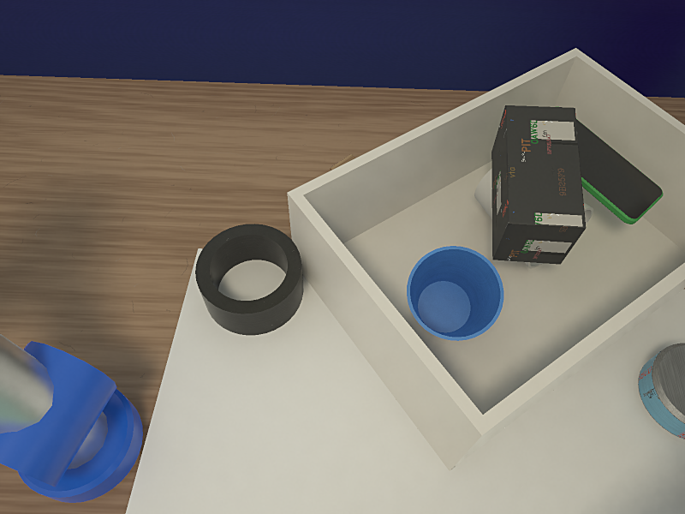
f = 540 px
* **direct distance the box seen at (x=536, y=185)–the cup seen at (x=455, y=293) (millimeters):** 141
* **the box seen at (x=536, y=185) observed depth (millimeters):** 463
* **distance from point (x=561, y=337) to point (x=38, y=13) (millimeters):** 873
* **farther from viewpoint point (x=561, y=337) vs point (x=331, y=487):** point (x=561, y=337)
* **the cup seen at (x=455, y=293) camera range (millimeters):** 552
* **point (x=106, y=370) depth (millimeters):** 525
* **range delta point (x=38, y=13) minus point (x=594, y=365) (millimeters):** 300
